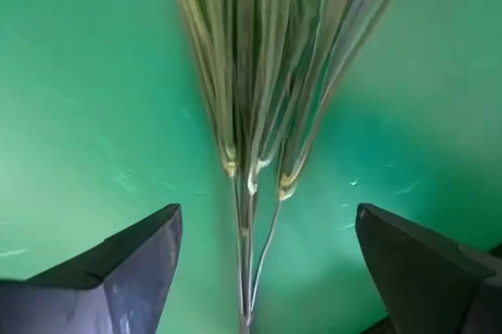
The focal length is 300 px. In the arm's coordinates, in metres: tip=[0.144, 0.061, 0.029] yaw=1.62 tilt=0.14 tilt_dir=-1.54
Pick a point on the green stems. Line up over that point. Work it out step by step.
Green stems: at (255, 122)
Spot straight below the gripper: (277, 187)
Error right in the image ≈ -0.010 m
Error up in the image ≈ 0.031 m
Image right, in the arm's axes = (cos(yaw), sin(yaw)) = (cos(1.62), sin(1.62)) = (-0.049, 0.999)
Image up, in the arm's axes = (-sin(yaw), cos(yaw)) = (-0.999, -0.049)
Move = error right × image right + error up × image up = -0.010 × (-0.049, 0.999) + 0.031 × (-0.999, -0.049) = (-0.030, -0.012) m
Target = tip + move = (0.144, 0.061) + (-0.030, -0.012) = (0.114, 0.049) m
Length of the move = √((-0.030)² + (-0.012)²) = 0.032 m
Lined up to begin with (within 0.02 m)? 0.032 ≥ 0.02, so no
